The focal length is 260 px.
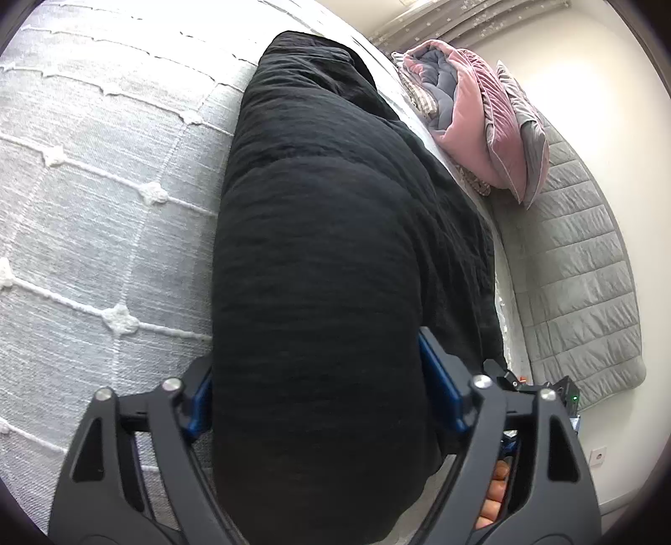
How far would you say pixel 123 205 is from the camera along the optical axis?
106 millimetres

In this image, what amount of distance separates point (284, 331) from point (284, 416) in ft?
0.089

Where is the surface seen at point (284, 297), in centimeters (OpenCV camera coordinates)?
(-1.3, 1.0, 8.3)

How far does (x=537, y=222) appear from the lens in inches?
34.69

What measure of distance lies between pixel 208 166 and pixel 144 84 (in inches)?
4.01

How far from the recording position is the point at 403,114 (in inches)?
23.89

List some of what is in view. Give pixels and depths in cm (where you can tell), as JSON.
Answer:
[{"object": "pink bedding", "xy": [474, 113], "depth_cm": 67.8}, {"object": "black coat", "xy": [336, 235]}, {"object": "bed", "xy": [105, 176]}]

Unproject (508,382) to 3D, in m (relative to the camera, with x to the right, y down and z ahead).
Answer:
(0.168, 0.108, 0.180)

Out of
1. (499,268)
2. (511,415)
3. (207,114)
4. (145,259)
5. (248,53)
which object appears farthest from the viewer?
(499,268)

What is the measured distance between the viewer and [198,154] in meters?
0.150

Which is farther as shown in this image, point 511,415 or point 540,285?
point 540,285

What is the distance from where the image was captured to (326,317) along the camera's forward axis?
8.2 cm

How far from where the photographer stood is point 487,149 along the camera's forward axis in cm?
73.6

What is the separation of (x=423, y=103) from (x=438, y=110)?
0.218 ft

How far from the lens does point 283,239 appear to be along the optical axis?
0.090 metres

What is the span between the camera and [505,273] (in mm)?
843

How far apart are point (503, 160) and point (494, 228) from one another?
363 millimetres

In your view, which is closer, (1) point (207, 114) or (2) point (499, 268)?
(1) point (207, 114)
